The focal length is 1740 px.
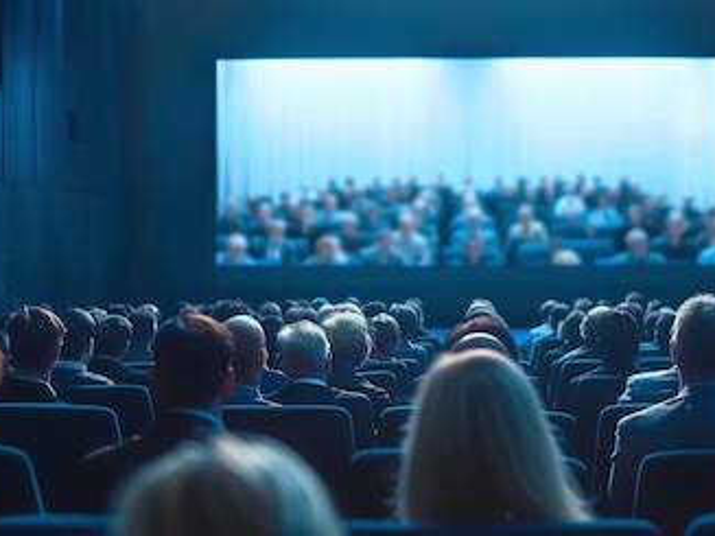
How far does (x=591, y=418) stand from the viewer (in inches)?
281

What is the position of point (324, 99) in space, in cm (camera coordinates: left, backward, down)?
(42, -2263, -218)

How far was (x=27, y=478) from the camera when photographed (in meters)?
3.80

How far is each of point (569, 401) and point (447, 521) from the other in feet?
17.0

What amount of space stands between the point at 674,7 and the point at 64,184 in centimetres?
814

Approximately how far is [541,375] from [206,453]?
9601 millimetres

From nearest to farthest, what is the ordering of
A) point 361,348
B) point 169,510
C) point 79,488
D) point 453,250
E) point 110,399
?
point 169,510 < point 79,488 < point 110,399 < point 361,348 < point 453,250

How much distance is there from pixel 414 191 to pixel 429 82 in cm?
148

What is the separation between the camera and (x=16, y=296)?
18584mm

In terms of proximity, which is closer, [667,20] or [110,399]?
[110,399]

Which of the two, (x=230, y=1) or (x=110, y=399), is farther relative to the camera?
(x=230, y=1)

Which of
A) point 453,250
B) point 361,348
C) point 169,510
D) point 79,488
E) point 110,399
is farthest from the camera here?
point 453,250

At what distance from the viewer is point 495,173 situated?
22291 millimetres

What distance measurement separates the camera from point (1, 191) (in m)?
18.2

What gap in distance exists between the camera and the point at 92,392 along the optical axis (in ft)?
20.9

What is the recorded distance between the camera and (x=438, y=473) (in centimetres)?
269

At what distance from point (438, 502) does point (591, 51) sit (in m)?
20.3

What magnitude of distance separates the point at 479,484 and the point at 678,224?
65.1 feet

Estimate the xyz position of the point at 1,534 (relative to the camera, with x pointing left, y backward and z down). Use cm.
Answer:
(55, -274, 41)

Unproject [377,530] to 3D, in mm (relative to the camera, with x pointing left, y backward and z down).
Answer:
(-30, -2651, 398)

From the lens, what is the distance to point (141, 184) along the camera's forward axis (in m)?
23.3

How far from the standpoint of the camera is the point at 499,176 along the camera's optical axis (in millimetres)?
22272
